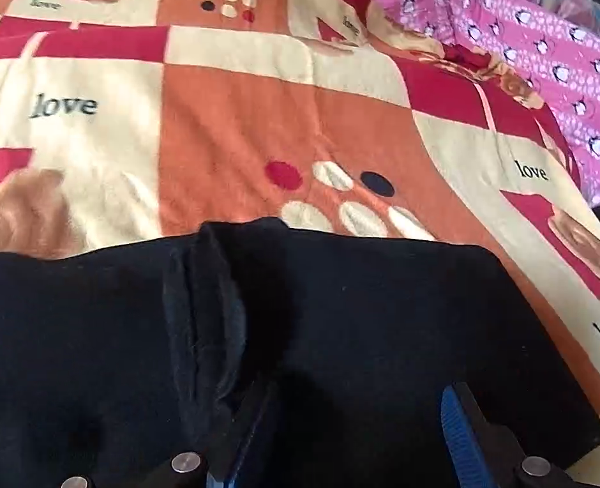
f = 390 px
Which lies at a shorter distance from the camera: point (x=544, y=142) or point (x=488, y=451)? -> point (x=488, y=451)
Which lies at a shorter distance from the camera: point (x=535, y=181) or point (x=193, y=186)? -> point (x=193, y=186)
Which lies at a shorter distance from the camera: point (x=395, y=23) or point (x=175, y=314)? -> point (x=175, y=314)
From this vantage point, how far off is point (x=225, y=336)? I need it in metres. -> 0.13 m
